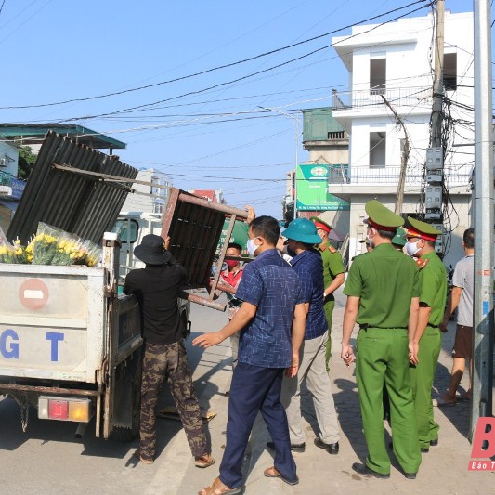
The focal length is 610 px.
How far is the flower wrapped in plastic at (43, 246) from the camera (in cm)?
475.4
